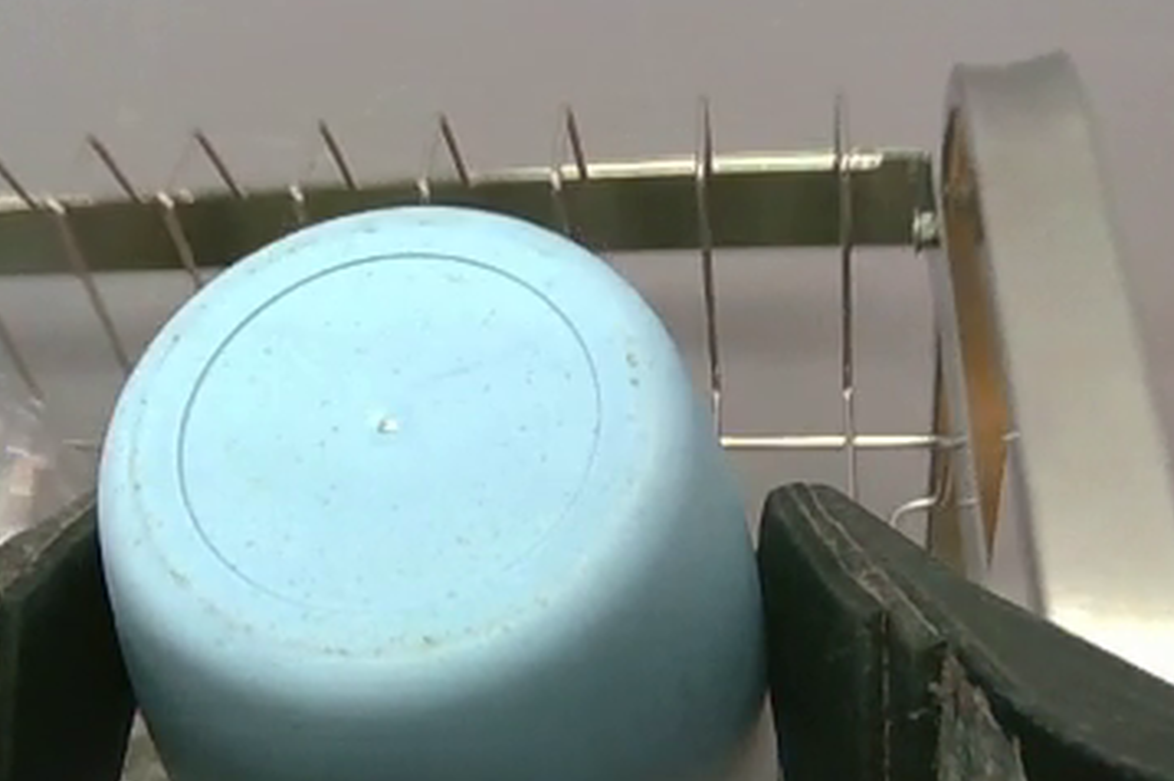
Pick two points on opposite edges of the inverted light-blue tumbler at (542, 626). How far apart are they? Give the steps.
True span ≈ 5.8 cm
Opposite edges: (150, 724), (755, 573)
Span in the image = √((755 - 150)² + (724 - 573)²) = 624 px
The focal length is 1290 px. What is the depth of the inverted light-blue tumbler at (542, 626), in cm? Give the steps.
Depth = focal length · true span / span in the image = 1290 · 5.8 / 624 = 12.0 cm
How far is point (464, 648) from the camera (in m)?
0.102
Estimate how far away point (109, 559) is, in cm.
11.4
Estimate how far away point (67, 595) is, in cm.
11.6
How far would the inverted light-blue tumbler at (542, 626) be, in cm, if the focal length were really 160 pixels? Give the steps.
Depth = focal length · true span / span in the image = 160 · 5.8 / 624 = 1.5 cm
